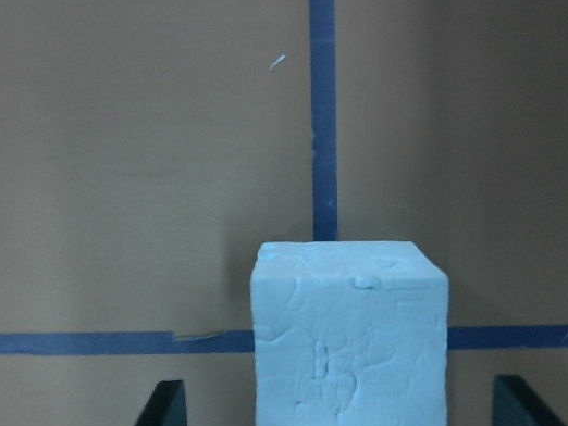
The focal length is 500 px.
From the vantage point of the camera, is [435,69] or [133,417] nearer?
[435,69]

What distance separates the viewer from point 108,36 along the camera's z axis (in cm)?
20.0

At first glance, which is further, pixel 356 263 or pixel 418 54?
pixel 418 54

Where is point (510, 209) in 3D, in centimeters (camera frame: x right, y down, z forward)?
(9.1, -0.2, 20.1)

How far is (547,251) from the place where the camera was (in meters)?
0.203

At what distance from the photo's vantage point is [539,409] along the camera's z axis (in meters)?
0.117

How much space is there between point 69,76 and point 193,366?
0.129 meters

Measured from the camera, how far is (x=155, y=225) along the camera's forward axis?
0.209 meters

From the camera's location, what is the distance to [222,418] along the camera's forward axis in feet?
0.715

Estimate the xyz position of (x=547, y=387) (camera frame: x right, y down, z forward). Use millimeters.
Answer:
(111, 74, 210)

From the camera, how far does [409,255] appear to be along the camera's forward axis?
0.179 m

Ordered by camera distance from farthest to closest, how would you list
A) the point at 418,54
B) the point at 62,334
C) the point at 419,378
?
1. the point at 62,334
2. the point at 418,54
3. the point at 419,378

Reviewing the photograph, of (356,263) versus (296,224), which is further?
(296,224)

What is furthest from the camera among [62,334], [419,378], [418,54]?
[62,334]

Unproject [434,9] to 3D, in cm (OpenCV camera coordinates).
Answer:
(5.8, -7.9, 19.3)

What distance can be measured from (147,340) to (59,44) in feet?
0.412

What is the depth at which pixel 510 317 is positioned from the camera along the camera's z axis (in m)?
0.207

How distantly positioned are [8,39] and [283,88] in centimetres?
11.1

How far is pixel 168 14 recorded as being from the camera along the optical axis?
0.198m

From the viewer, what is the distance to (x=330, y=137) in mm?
201

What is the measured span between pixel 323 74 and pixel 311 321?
3.92 inches

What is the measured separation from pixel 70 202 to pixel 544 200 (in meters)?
0.192

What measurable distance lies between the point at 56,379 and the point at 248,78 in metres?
0.151
